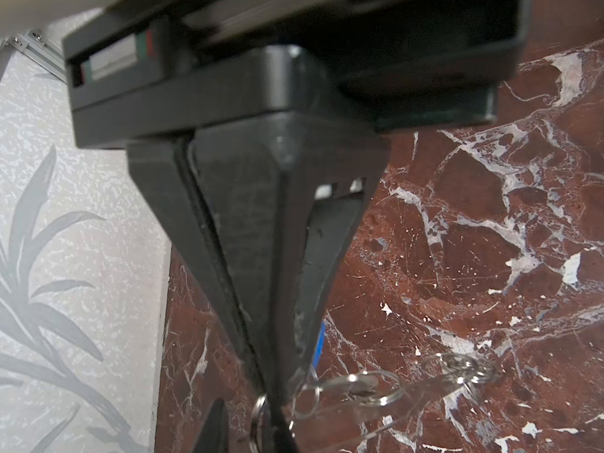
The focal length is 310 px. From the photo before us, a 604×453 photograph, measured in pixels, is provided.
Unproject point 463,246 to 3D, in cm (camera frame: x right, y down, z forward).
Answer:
(16.5, 2.1, 36.8)

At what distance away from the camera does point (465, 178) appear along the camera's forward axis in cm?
39.2

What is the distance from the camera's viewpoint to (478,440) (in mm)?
303

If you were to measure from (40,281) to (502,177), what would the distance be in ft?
2.04

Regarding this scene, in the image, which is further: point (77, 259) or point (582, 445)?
point (77, 259)

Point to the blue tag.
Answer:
(318, 345)

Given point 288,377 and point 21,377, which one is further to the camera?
point 21,377

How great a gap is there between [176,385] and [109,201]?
13.77 inches

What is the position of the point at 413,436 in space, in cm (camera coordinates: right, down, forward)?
(10.4, 19.2, 32.4)

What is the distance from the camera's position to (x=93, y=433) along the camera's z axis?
420mm

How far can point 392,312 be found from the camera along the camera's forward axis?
0.37 m

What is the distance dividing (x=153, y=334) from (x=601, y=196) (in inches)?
24.88

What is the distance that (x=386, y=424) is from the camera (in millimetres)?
337

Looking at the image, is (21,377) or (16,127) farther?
(16,127)

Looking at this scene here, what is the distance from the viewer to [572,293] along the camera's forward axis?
31.6cm

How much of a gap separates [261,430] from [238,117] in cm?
7.5

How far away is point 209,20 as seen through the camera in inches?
2.37

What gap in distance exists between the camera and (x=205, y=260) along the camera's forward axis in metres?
0.07
